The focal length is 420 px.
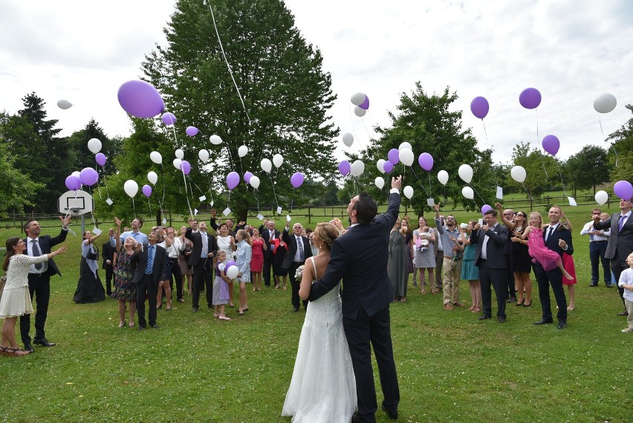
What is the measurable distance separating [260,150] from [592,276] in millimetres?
14742

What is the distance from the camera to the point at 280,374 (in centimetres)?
548

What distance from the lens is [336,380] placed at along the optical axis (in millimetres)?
3924

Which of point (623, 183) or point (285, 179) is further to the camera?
point (285, 179)

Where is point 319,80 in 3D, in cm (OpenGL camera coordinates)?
(14, 682, -2194)

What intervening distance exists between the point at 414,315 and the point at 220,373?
440cm

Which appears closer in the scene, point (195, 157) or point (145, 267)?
point (145, 267)

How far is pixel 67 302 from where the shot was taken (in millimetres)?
11094

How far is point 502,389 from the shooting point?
15.6ft

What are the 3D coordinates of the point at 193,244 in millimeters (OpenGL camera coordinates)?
(-2799, -761, -9570)

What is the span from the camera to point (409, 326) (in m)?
7.70

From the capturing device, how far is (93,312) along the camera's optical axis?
976 centimetres

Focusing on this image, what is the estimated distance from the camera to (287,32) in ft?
69.6

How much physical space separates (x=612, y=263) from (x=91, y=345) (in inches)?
374

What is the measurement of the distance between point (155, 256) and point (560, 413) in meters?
6.76

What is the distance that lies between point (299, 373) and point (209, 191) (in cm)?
1814

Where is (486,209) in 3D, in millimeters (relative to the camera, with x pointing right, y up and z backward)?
(3524, 46, -8727)

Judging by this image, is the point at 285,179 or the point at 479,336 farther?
the point at 285,179

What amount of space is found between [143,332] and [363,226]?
5.77 metres

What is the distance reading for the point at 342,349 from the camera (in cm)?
396

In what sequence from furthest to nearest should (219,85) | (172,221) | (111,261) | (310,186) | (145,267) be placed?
(172,221) → (310,186) → (219,85) → (111,261) → (145,267)

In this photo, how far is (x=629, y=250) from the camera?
746 centimetres

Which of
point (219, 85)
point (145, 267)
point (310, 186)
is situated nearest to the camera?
point (145, 267)
